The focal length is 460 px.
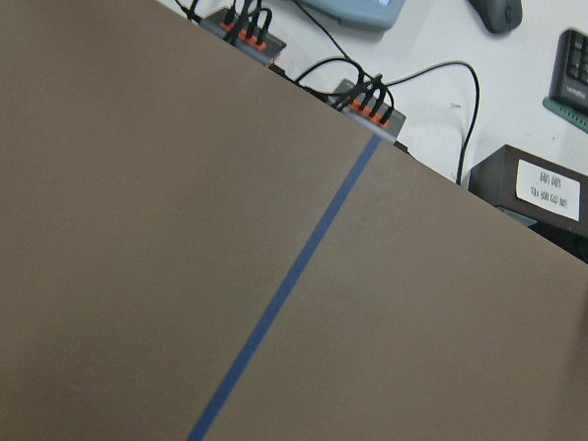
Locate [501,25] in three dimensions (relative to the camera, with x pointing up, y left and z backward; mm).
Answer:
(263, -280, -611)

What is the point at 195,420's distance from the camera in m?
0.34

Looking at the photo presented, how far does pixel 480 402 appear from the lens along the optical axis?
1.254 feet

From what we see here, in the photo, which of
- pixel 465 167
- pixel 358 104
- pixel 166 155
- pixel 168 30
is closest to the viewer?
pixel 166 155

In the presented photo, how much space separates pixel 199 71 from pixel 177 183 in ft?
0.36

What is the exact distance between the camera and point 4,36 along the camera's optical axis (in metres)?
0.39

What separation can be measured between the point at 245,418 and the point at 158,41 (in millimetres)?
333

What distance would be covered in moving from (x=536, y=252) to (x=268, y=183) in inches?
10.14

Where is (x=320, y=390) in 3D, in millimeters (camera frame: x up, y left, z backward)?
(-134, -21, -362)

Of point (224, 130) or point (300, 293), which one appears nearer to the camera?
point (300, 293)

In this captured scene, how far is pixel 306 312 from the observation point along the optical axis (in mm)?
376

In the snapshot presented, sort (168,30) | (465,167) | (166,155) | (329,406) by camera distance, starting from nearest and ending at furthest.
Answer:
(329,406) → (166,155) → (168,30) → (465,167)

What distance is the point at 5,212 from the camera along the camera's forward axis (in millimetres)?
354

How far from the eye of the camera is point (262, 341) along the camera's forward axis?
364 mm

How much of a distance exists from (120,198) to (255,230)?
113 millimetres

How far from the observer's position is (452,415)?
375 mm

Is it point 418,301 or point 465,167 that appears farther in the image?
point 465,167

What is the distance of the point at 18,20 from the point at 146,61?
116 millimetres

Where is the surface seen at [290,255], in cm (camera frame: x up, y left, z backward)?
(-2.9, 0.3, -38.6)

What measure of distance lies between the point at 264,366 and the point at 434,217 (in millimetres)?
201

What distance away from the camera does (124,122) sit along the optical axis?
0.39 meters

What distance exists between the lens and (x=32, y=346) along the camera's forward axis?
0.33 m

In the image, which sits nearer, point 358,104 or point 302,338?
point 302,338
